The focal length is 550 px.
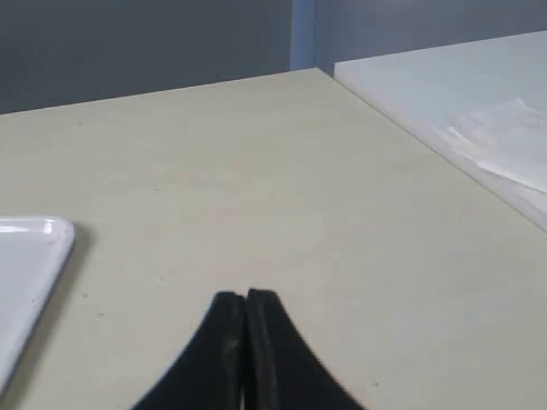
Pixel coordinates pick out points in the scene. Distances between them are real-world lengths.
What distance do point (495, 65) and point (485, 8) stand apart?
58.1cm

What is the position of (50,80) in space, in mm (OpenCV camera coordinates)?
(-359, -201, 867)

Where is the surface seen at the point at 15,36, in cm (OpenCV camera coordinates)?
(-39.0, -25.5, 80.9)

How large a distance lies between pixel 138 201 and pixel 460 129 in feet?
1.085

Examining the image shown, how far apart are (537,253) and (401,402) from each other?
0.180m

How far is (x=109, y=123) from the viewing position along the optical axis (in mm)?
601

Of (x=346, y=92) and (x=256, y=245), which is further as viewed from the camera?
(x=346, y=92)

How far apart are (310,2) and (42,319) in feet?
2.678

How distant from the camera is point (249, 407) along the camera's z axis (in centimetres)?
9.9

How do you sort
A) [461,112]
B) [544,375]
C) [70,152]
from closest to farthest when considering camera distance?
[544,375] < [70,152] < [461,112]

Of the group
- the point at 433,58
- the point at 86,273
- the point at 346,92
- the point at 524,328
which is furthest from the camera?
the point at 433,58

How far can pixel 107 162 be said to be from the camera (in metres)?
0.531

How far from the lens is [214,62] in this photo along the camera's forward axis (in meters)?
0.979

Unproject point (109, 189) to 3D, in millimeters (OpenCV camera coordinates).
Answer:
(-149, -14, 493)

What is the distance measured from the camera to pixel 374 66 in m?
0.724

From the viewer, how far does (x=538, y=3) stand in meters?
1.282

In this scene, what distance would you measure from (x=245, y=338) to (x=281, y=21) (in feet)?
3.197

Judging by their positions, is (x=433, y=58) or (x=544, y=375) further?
(x=433, y=58)

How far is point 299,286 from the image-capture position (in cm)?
39.1

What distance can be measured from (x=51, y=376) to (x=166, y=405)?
0.289m

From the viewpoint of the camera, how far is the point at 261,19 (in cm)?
97.8

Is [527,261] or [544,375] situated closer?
[544,375]

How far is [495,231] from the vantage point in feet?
1.460
